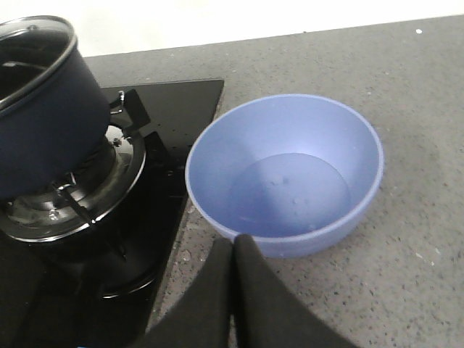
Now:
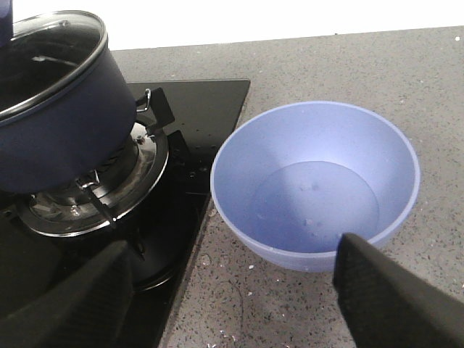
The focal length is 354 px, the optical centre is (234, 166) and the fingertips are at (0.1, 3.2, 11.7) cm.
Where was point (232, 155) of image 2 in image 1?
[206, 150]
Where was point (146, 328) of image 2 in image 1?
[129, 326]
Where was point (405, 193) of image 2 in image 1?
[371, 178]
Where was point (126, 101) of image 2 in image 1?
[99, 104]
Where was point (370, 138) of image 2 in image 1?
[337, 127]
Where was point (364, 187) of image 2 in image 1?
[335, 175]
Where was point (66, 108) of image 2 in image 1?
[37, 110]
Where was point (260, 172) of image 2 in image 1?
[236, 166]
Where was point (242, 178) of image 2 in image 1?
[218, 173]
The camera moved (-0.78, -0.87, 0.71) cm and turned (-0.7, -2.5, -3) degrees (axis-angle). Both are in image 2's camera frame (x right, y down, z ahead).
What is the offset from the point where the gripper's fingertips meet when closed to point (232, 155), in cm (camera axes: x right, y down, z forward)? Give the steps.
In image 1: (206, 150)
Lens distortion: small, but the parallax is too slight for a reliable depth
Depth by eye ≈ 29.8 cm
Right of the camera = (x - centre x) · depth / focal length = (232 - 234) · 29.8 / 354 = -0.2 cm
Down from the camera = (y - centre y) · depth / focal length = (155 - 166) · 29.8 / 354 = -0.9 cm
From the fingertips = (right, down, depth) - fingertips = (-0.2, -0.9, 29.8) - (0.1, 3.2, 11.7) = (-0.3, -4.1, 18.1) cm
If I closed now, would that point be between the fingertips? no
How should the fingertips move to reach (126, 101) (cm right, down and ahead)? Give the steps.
In image 1: (99, 104)
Lens distortion: small
With the camera's turn undone = (99, 104) rotated by (0.7, 2.5, 3) degrees = (120, 94)
Shift in y = 94 - 101 = -7 px, too small to triangulate
Depth by eye ≈ 33.4 cm
Right of the camera = (x - centre x) · depth / focal length = (126 - 234) · 33.4 / 354 = -10.2 cm
Down from the camera = (y - centre y) · depth / focal length = (101 - 166) · 33.4 / 354 = -6.1 cm
From the fingertips = (right, down, depth) - fingertips = (-10.2, -6.1, 33.4) - (0.1, 3.2, 11.7) = (-10.3, -9.3, 21.7) cm
If I closed now, would that point be between the fingertips? no
